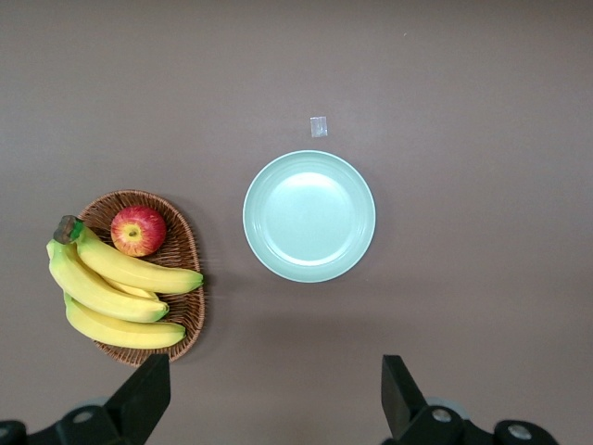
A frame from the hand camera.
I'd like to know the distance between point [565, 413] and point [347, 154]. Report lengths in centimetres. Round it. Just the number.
53

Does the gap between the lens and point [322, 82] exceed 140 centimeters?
No.

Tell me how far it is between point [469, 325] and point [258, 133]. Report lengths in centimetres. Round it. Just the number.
44

